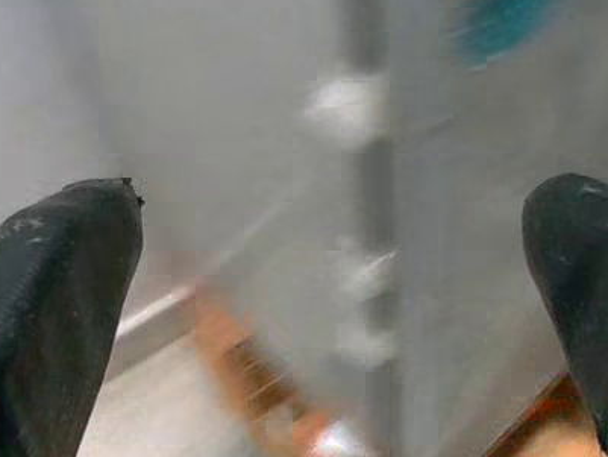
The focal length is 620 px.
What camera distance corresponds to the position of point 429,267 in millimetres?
344

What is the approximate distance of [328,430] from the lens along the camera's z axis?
63.8cm

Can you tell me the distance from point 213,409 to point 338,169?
703mm

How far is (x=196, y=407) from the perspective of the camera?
935 mm

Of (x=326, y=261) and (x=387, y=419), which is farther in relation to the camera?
(x=387, y=419)

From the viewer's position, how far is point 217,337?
2.639 ft

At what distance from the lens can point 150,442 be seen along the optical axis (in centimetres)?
90.6

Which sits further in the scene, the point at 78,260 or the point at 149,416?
the point at 149,416

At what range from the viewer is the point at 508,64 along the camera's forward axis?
266 mm

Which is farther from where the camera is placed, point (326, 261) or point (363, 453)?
point (363, 453)

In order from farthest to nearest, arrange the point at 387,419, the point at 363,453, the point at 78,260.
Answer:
1. the point at 363,453
2. the point at 387,419
3. the point at 78,260

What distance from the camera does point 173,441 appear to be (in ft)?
2.97

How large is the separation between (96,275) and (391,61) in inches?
7.34

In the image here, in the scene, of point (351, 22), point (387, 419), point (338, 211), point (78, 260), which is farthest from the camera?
point (387, 419)

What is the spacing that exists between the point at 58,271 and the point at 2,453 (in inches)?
0.74

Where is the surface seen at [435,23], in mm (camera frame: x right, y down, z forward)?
(50, -77, 228)

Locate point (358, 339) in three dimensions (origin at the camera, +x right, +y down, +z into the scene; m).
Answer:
(0.036, 0.073, 0.420)

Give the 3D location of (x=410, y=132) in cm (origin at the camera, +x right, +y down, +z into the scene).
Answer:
(4.7, -4.2, 26.9)

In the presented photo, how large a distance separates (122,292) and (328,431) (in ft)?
1.90

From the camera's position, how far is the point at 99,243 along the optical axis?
0.08 m

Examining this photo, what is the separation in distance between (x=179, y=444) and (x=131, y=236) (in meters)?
0.87

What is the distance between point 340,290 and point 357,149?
12.9 centimetres

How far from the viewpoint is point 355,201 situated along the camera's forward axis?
31.8 cm
